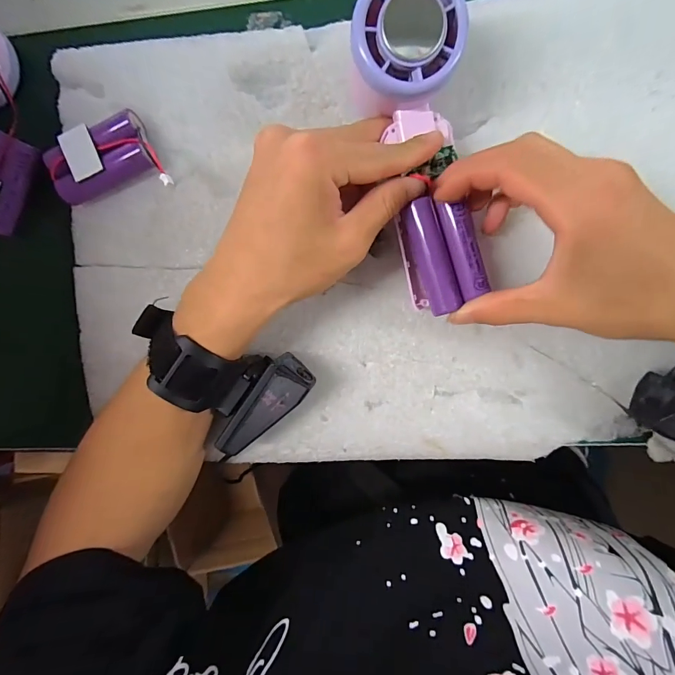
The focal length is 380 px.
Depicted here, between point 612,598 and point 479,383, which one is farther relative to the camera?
point 479,383

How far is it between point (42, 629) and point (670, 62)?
469mm

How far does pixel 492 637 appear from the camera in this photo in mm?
186

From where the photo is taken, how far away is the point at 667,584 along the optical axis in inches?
6.95

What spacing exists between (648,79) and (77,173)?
34.8 centimetres

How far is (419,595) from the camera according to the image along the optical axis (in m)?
0.205

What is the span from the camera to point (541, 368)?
0.787ft

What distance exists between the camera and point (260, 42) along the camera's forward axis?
0.782 ft

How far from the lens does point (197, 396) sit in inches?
8.18

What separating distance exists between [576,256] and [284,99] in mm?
198

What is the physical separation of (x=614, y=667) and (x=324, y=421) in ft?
0.592

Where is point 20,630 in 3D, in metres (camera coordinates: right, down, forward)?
(-0.170, 0.157, 0.202)

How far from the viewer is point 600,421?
0.780 feet

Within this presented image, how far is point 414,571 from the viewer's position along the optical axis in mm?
215

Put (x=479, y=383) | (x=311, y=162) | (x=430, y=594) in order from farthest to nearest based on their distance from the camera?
1. (x=479, y=383)
2. (x=430, y=594)
3. (x=311, y=162)

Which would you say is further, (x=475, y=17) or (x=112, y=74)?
(x=112, y=74)

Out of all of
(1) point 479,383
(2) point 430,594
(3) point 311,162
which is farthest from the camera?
(1) point 479,383

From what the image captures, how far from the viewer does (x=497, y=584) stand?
0.682ft

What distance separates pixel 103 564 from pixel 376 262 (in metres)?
0.248

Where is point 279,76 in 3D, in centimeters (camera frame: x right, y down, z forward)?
(-3.7, -16.7, 24.1)

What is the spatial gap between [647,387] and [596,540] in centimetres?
9.0

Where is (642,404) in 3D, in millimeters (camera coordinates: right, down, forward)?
(171, 37, 211)

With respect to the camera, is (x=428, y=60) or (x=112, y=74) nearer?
(x=428, y=60)
